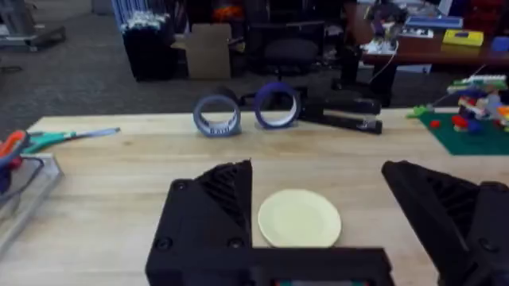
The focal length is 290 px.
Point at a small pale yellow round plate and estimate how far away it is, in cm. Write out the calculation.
Location: (300, 218)
Edge pixels: (257, 218), (339, 218)
Size in the image = 339 − 257 = 82 px
True size ≈ 11.6 cm
Depth = focal length × true size / size in the image = 290 × 11.6 / 82 = 41.0 cm
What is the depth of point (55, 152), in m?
0.571
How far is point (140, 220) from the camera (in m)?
0.422
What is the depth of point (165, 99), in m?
2.826
